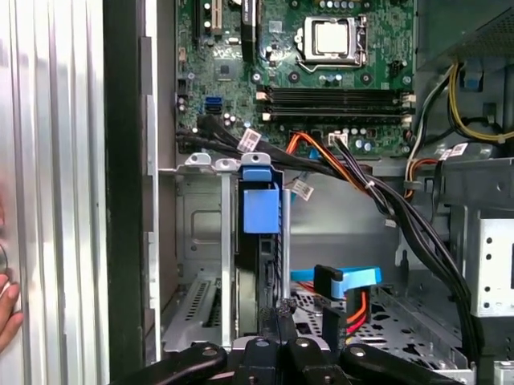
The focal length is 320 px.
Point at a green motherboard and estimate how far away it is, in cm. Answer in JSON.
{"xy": [295, 39], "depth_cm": 32.1}
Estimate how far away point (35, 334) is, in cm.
35.0
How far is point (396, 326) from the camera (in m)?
0.268
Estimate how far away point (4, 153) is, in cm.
33.7
